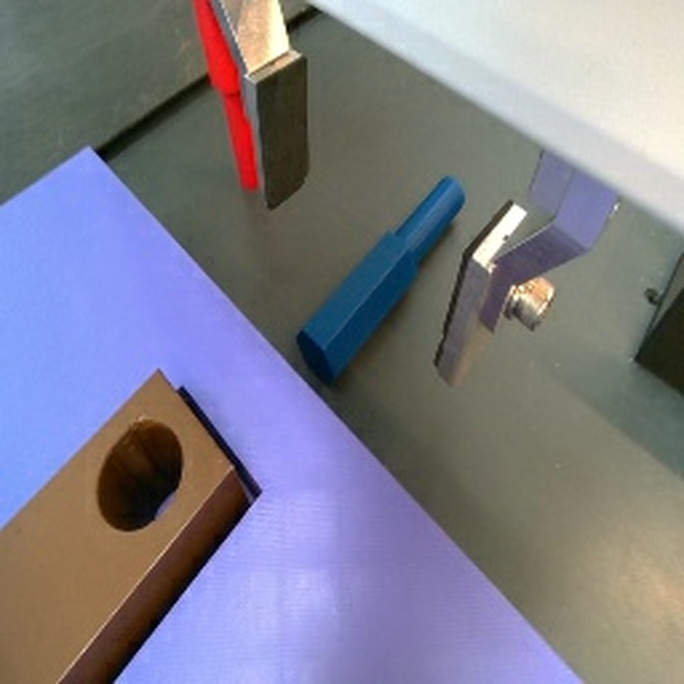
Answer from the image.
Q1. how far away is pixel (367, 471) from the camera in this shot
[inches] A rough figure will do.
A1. Around 4 in.

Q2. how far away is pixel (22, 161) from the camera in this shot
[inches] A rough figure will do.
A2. Around 9 in.

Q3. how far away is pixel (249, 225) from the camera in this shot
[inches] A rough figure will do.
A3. Around 9 in.

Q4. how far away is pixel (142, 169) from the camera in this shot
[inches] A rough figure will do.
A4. Around 10 in.

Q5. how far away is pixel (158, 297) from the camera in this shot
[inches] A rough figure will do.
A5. Around 5 in.

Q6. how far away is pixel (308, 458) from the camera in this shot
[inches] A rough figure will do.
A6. Around 4 in.

